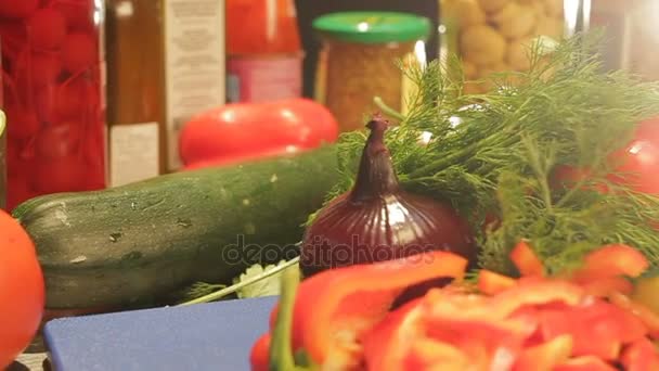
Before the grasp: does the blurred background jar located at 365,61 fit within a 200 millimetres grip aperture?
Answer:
Yes.
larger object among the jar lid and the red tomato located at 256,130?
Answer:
It'd be the red tomato.
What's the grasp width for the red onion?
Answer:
It measures about 60 millimetres.
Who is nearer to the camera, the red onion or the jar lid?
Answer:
I'd say the red onion.
